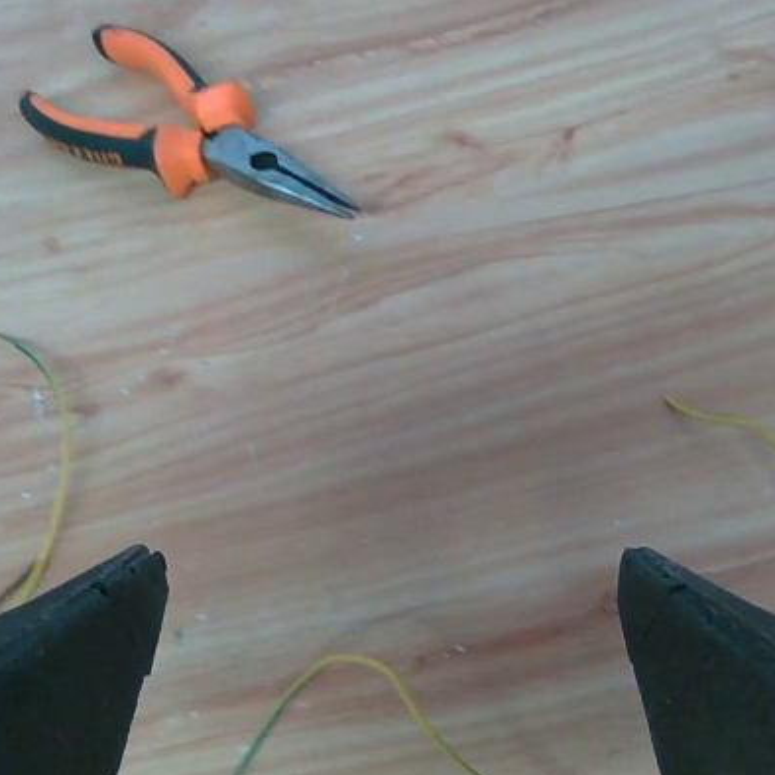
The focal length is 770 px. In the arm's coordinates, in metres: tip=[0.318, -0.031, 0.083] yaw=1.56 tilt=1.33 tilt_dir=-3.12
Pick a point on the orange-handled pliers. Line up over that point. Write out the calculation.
Orange-handled pliers: pixel (187, 156)
Going straight down, the gripper lands at: (401, 647)
Gap right in the picture ≈ -0.075 m
Gap up in the picture ≈ 0.174 m
Picture right, in the arm's axes = (cos(yaw), sin(yaw)) = (cos(1.56), sin(1.56)) = (0.011, 1.000)
Picture up, in the arm's axes = (-sin(yaw), cos(yaw)) = (-1.000, 0.011)
Move = gap right × picture right + gap up × picture up = -0.075 × (0.011, 1.000) + 0.174 × (-1.000, 0.011) = (-0.175, -0.073) m
Target = tip + move = (0.318, -0.031) + (-0.175, -0.073) = (0.143, -0.104) m
Distance to move = √((-0.175)² + (-0.073)²) = 0.190 m
Already lined up (within 0.02 m)? 0.190 ≥ 0.02, so no
